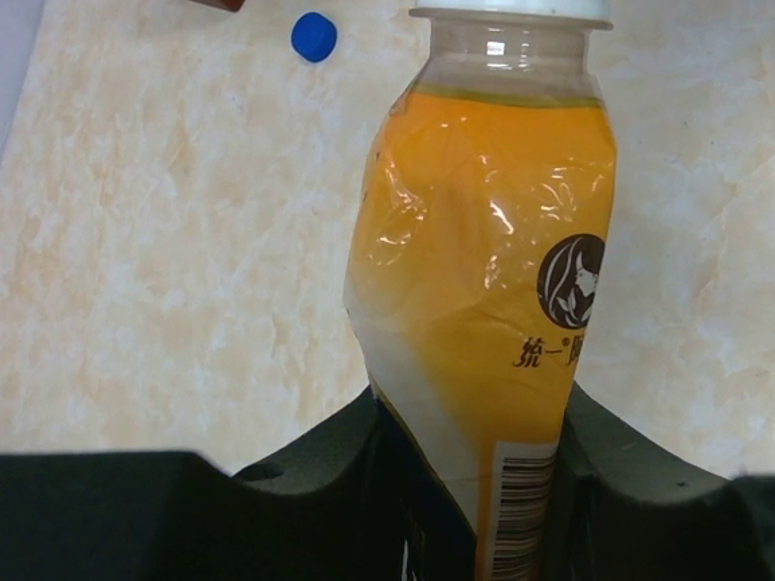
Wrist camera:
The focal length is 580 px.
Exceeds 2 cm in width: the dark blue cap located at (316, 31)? Yes
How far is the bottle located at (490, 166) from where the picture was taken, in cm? Approx. 7.8 cm
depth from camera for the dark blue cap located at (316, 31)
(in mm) Approx. 378 mm
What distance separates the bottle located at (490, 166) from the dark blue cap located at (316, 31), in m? Approx. 0.352 m
